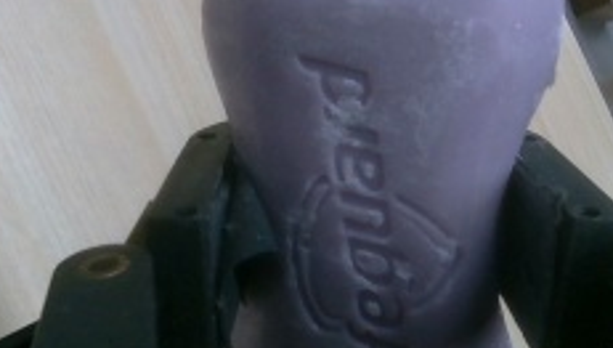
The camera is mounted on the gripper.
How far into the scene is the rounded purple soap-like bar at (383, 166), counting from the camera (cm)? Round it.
7 centimeters
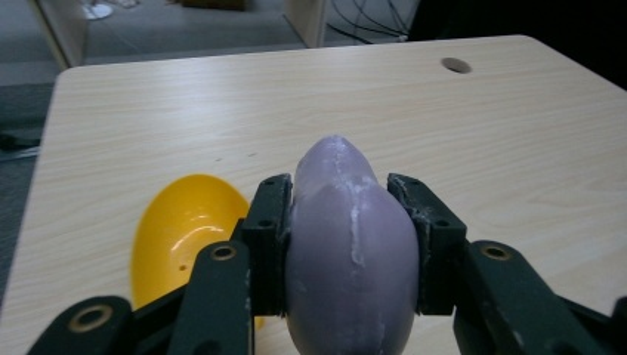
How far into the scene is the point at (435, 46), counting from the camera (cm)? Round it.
56 centimeters
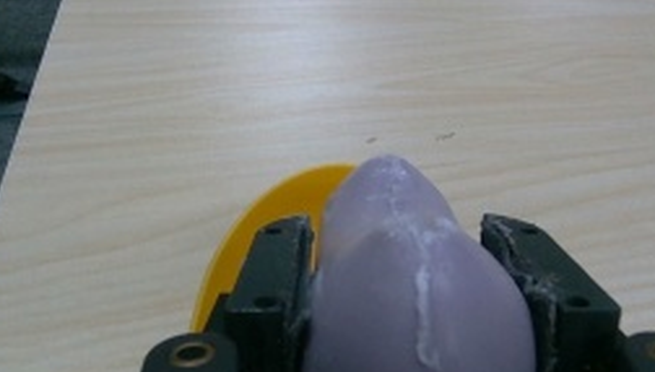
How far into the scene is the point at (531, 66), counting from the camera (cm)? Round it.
29 centimeters
